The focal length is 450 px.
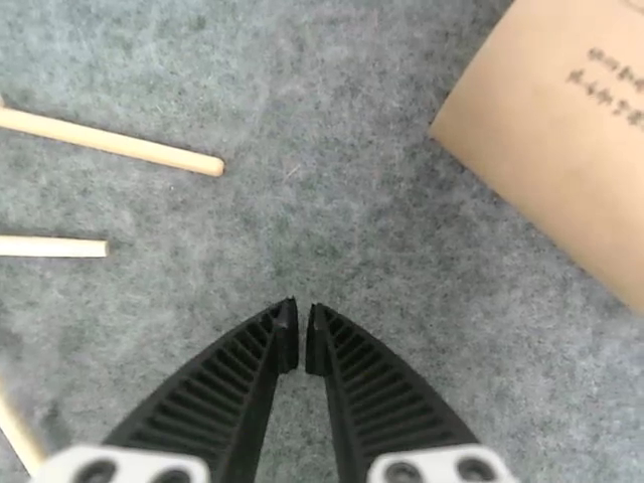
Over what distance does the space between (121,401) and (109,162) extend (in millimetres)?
70

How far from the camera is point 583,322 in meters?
0.142

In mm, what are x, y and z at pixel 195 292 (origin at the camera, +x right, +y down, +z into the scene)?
(-40, 15, 134)

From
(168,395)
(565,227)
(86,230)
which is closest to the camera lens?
(168,395)

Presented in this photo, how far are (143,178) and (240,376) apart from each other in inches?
2.75

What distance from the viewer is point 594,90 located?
3.46 inches

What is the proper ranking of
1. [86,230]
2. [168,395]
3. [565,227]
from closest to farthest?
1. [168,395]
2. [565,227]
3. [86,230]

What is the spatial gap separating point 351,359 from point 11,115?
0.398 feet

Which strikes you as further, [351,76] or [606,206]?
[351,76]

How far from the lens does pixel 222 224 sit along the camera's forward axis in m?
0.136

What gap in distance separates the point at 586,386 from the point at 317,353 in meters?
0.088

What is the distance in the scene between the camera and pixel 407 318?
0.138m

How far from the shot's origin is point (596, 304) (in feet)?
0.469

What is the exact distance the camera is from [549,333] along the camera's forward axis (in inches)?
5.55

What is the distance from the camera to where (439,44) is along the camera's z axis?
146mm

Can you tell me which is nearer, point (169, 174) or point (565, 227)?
point (565, 227)

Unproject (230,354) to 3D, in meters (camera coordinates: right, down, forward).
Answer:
(-0.023, 0.026, 0.103)

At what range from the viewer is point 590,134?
91 millimetres

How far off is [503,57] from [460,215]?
0.185 ft

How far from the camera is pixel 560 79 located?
90 millimetres

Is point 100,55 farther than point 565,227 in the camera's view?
Yes

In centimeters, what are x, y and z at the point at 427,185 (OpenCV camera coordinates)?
(3.0, -1.8, 14.2)
